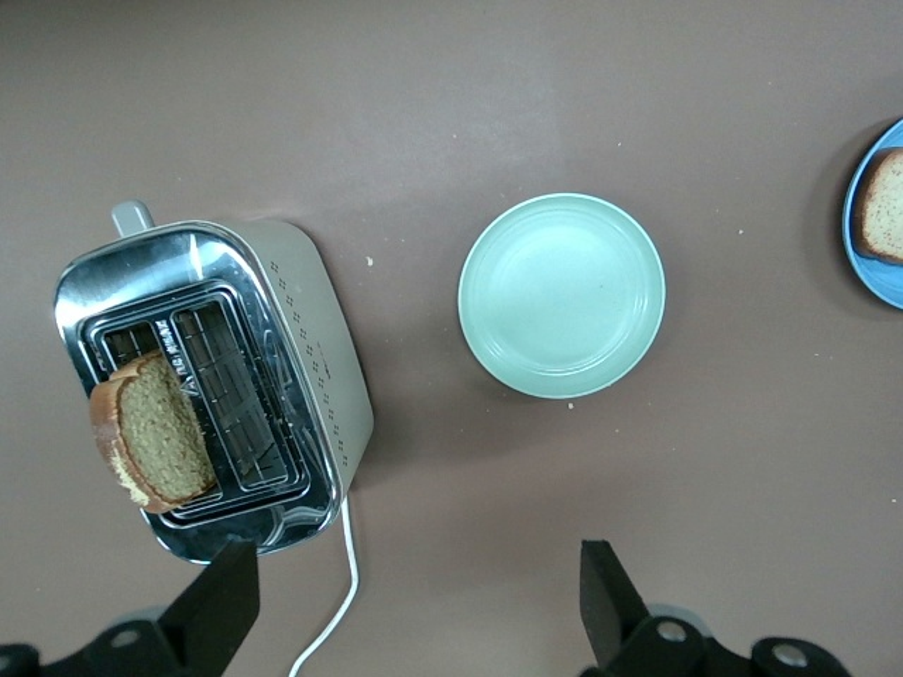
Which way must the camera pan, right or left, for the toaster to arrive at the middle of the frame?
left
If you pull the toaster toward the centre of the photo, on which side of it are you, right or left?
right
